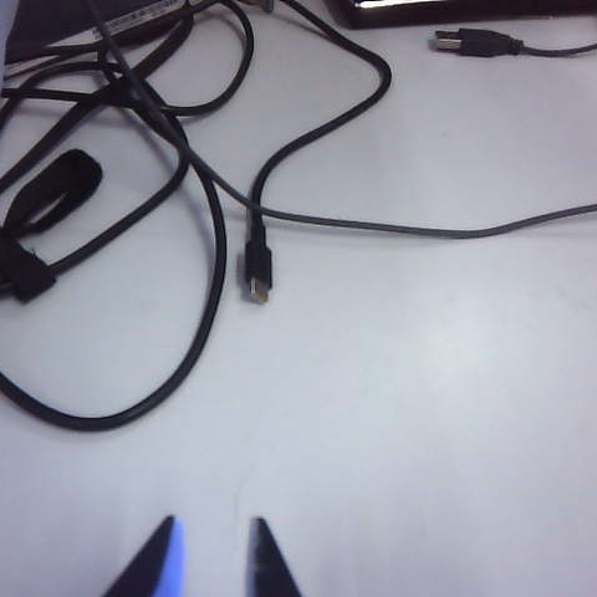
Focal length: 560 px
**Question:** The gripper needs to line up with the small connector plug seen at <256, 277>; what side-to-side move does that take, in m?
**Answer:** 0.004 metres right

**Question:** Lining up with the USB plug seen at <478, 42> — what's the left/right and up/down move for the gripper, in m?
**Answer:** 0.113 metres right, 0.054 metres up

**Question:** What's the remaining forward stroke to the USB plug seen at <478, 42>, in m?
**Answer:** 0.253 metres

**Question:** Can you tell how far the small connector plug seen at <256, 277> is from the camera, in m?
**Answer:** 0.192 metres

